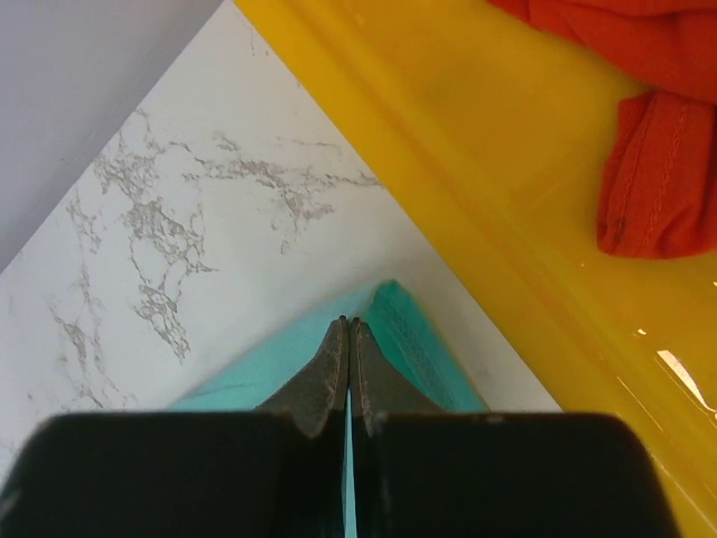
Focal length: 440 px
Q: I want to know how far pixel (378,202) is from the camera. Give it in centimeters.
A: 18.1 centimeters
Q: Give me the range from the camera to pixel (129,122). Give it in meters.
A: 0.251 meters
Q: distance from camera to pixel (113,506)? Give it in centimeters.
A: 3.0 centimeters
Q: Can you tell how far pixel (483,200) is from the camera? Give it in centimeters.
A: 15.5 centimeters
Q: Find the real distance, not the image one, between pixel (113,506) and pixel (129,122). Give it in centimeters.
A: 26.9 centimeters
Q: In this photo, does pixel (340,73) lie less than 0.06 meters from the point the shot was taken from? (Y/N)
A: N
